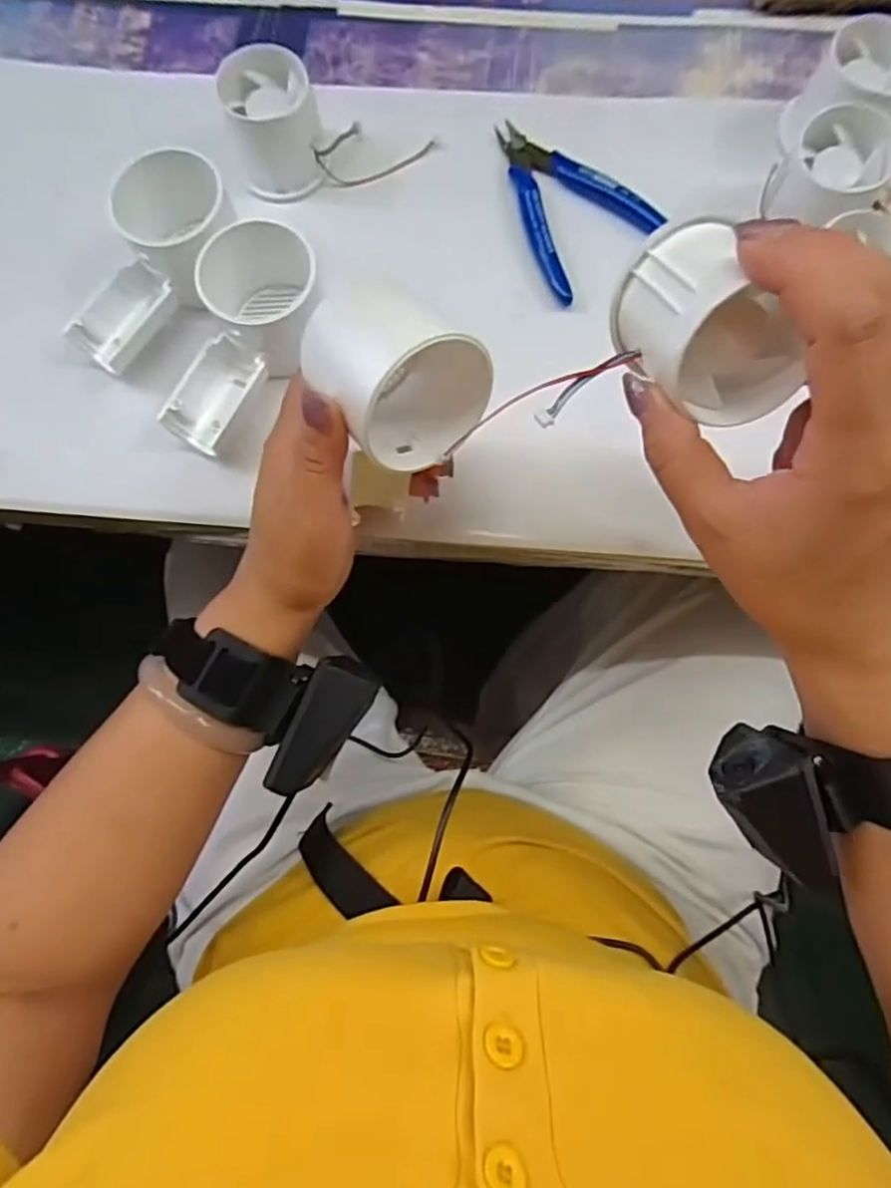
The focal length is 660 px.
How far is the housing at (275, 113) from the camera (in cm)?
38.0
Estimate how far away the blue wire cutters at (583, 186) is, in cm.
38.3
